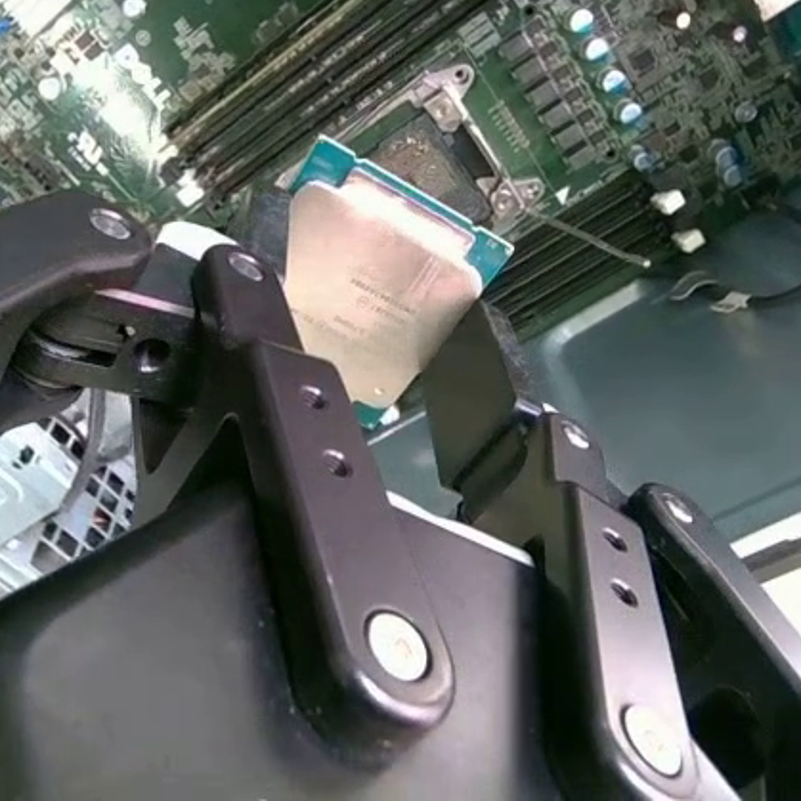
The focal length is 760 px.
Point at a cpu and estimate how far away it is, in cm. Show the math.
Location: (383, 276)
Opposite edges: (287, 215), (444, 338)
Apparent span = √((444 - 287)² + (338 - 215)²) = 199 px
Physical span ≈ 4.1 cm
Depth = focal length · physical span / apparent span = 760 · 4.1 / 199 = 15.7 cm
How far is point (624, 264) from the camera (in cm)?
32.4
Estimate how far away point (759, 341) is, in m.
0.267
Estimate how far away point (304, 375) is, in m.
0.088
